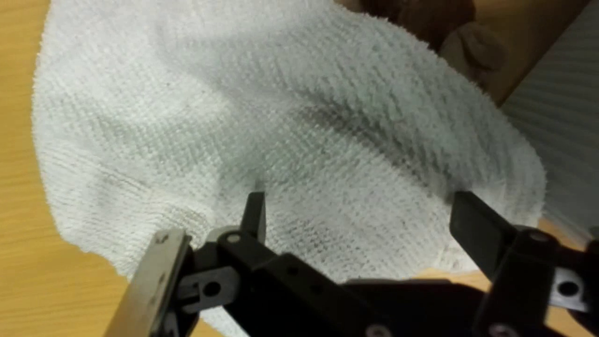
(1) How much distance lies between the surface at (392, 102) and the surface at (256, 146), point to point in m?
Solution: 0.06 m
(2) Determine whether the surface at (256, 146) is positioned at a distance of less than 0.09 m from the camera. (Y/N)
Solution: N
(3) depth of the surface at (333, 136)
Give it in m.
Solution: 0.15 m
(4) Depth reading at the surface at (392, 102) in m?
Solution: 0.14 m
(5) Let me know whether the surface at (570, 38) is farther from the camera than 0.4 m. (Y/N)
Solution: N
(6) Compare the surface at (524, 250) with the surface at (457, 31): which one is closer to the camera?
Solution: the surface at (524, 250)
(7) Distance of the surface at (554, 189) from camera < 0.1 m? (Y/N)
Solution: N
